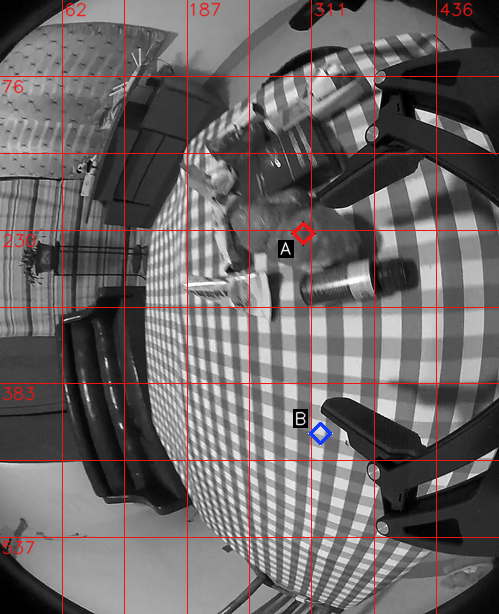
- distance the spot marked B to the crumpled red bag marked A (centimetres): 14.3
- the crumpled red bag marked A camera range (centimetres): 11.6
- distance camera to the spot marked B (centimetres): 15.6
